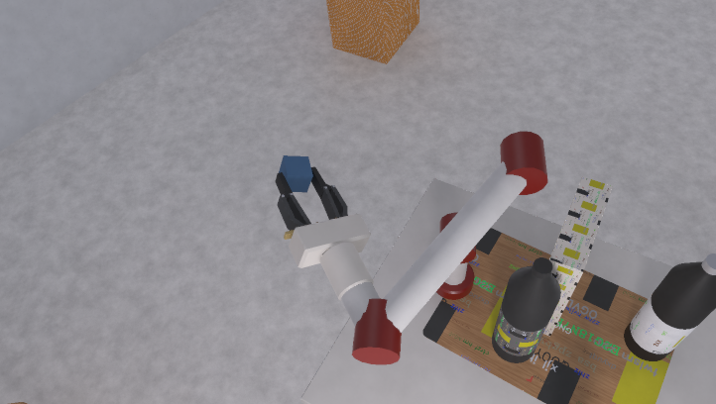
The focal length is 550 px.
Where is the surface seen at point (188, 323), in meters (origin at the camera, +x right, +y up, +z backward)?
(-0.651, -0.468, -2.129)

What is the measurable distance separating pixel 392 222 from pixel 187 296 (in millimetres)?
881

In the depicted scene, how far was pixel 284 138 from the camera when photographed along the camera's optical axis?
2678 millimetres

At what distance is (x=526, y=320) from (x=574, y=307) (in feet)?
0.903

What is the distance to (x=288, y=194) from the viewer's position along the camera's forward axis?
0.898m

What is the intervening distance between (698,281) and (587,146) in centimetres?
176.1

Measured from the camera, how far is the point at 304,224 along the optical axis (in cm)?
87.4

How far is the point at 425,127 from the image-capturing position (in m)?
2.646

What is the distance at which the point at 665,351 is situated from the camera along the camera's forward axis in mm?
1010

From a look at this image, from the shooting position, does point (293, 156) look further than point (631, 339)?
No

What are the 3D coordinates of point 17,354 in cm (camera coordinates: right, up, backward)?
(-129.1, -58.1, -211.1)

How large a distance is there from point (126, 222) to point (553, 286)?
2.060 meters

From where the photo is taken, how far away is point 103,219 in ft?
8.102

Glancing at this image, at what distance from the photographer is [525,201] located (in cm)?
234.0

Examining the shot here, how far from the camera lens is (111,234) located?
7.929 feet

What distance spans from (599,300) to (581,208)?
28.8cm

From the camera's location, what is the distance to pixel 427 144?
2.581 meters

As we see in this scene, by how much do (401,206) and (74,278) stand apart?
54.65 inches

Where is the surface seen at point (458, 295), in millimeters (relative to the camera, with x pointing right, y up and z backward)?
(212, -198, -1150)
